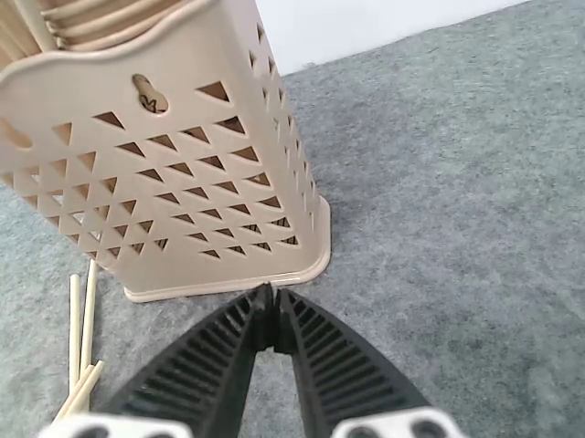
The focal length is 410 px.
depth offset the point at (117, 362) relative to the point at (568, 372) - 68 millimeters
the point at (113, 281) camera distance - 287 millimeters
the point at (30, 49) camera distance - 158 millimeters
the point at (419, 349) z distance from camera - 199 millimeters
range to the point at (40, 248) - 333 millimeters
